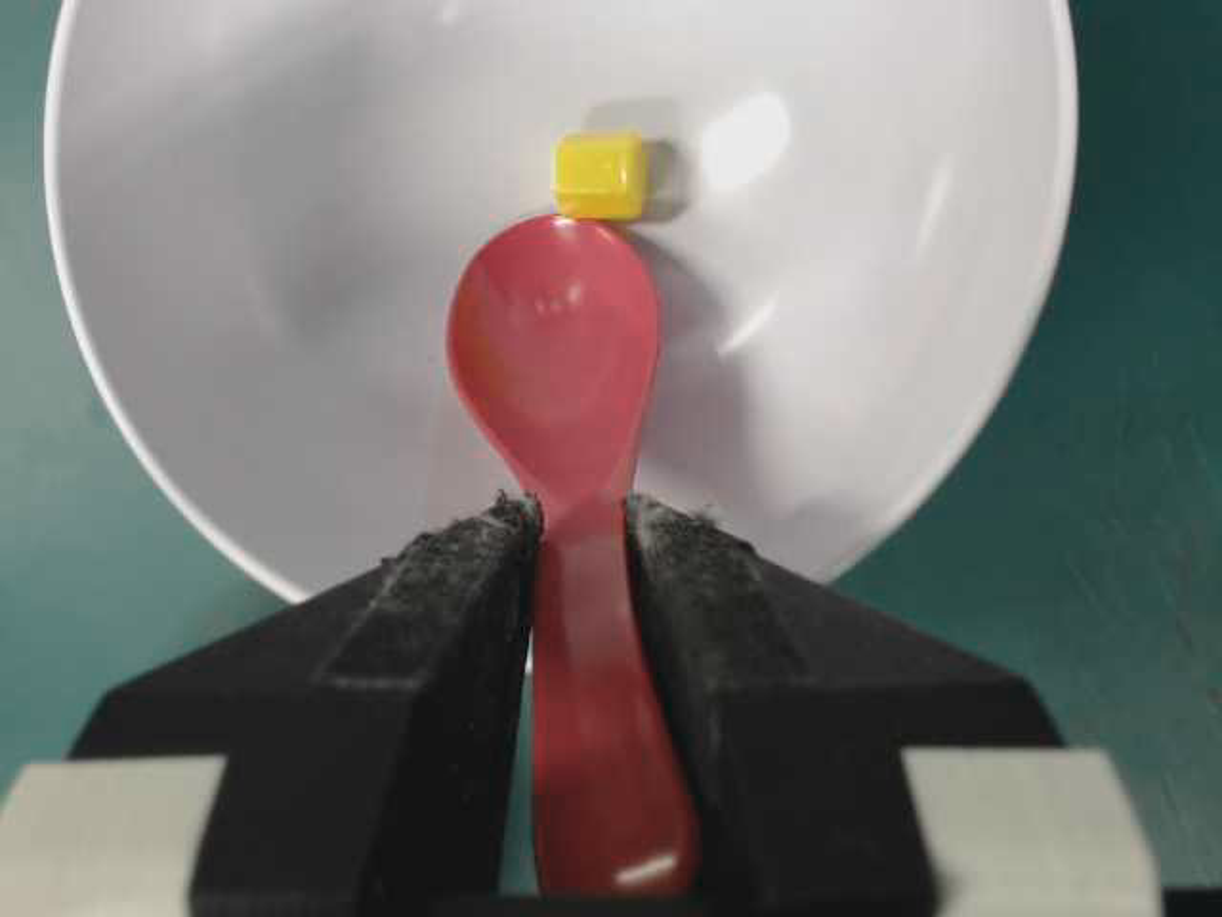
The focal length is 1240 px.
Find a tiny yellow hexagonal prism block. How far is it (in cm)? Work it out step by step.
Pixel: (600, 167)
Endpoints: (554, 175), (646, 175)
Size in the image = 646 - 554 = 92 px
Actual size ≈ 1.6 cm
Depth = focal length × actual size / size in the image = 1240 × 1.6 / 92 = 21.6 cm
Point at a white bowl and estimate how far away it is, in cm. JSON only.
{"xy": [281, 176], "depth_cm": 21.9}
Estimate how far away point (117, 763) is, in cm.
7.9
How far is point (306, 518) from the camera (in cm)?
19.9
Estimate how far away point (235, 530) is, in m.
0.190
